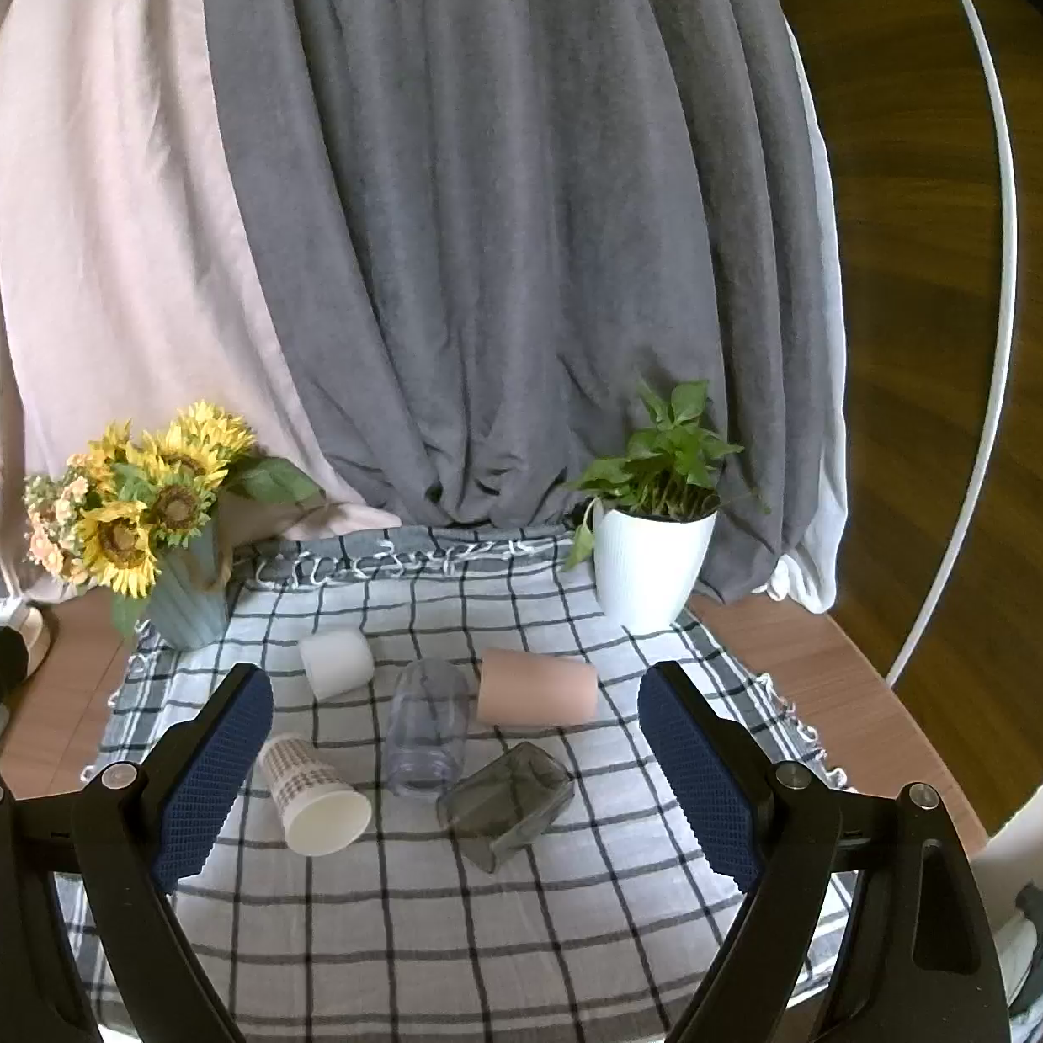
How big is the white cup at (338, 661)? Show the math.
Physical size ≈ 6.5 cm
Edges: (328, 631), (348, 692)
Size in pixels = sqrt((348 - 328)^2 + (692 - 631)^2) = 64 px
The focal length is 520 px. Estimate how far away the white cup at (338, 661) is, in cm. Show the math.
Distance from the camera = focal length * physical size / size in pixels = 520 * 6.5 / 64 = 52.8 cm
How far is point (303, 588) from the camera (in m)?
0.669
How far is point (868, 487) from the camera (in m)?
0.466
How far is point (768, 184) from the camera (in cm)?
39.1
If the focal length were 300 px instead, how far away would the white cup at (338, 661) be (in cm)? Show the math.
Distance from the camera = focal length * physical size / size in pixels = 300 * 6.5 / 64 = 30.5 cm
